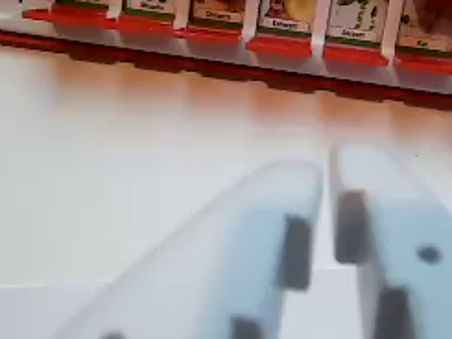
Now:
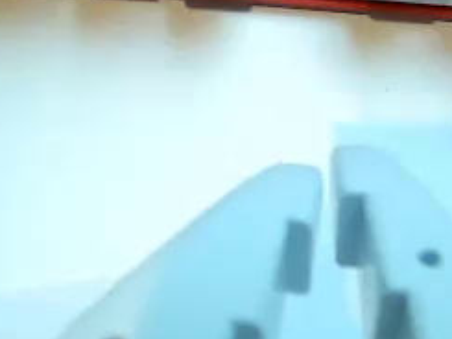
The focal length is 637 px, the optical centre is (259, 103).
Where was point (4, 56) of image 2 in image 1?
[134, 112]
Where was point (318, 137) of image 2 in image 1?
hidden
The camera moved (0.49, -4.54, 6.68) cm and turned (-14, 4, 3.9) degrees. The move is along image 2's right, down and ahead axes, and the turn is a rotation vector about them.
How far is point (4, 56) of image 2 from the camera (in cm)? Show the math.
In image 1: (134, 112)
Lens distortion: small
Without the rotation = (134, 112) rotated by (14, -4, -3.9) degrees = (79, -37)
Disparity in y = -37 - 56 = -93 px
Pixels from centre = -37 - 103 = -140 px
Depth = (focal length * move down - pixels from centre * move ahead) / disparity = (637 * (-4.54) - (-140) * 6.68) / (-93) = (-2891.98 - (-935.2)) / (-93) = -1956.78 / (-93) = 21.0 cm
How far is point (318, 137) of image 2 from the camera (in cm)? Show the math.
In image 1: hidden, so can't triangulate
Estimated depth ≈ 20.8 cm
